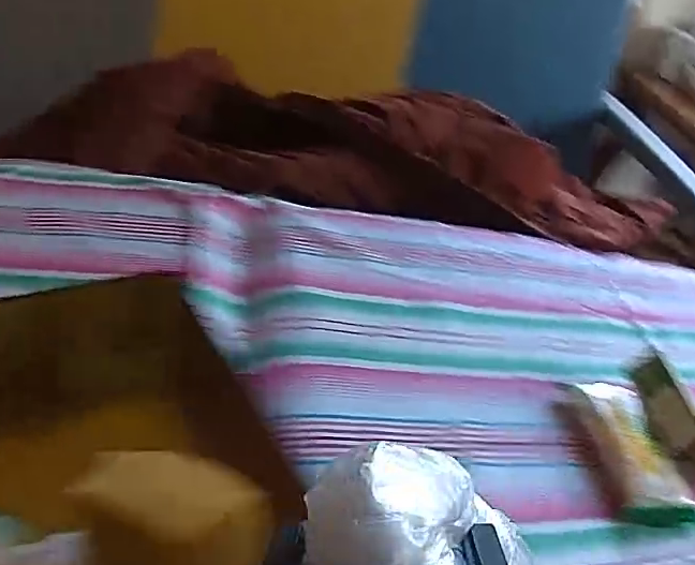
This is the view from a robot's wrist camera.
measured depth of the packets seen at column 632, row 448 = 37 cm.
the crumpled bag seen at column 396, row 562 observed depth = 10 cm.
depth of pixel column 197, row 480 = 21 cm.
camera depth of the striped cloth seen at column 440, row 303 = 47 cm.
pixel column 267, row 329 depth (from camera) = 40 cm.
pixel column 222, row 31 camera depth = 93 cm.
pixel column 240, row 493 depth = 22 cm.
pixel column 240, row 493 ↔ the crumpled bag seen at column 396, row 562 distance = 13 cm.
